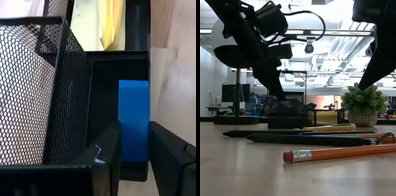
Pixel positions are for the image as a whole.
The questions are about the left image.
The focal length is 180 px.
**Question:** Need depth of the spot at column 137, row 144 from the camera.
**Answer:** I'd estimate 9.3 cm.

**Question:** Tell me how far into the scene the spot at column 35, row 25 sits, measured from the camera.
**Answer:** Around 12.4 cm.

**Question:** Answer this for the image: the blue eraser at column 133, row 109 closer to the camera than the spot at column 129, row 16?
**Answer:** yes

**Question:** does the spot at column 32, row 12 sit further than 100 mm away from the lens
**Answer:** yes

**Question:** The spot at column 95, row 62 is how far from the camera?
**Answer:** It's roughly 17.3 cm from the lens.

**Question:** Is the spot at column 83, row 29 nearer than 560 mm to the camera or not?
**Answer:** yes

